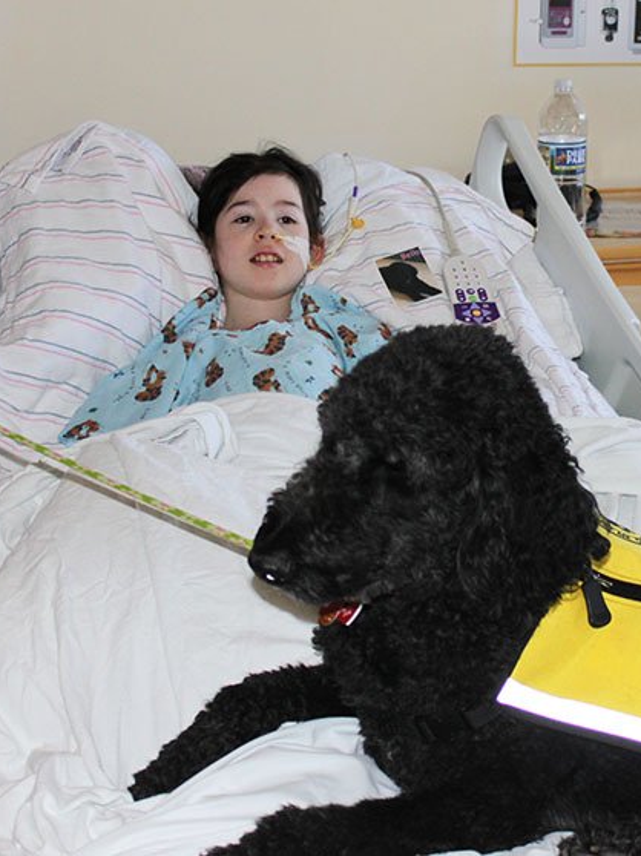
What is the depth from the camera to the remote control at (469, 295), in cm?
243.4
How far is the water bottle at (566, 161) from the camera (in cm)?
287.7
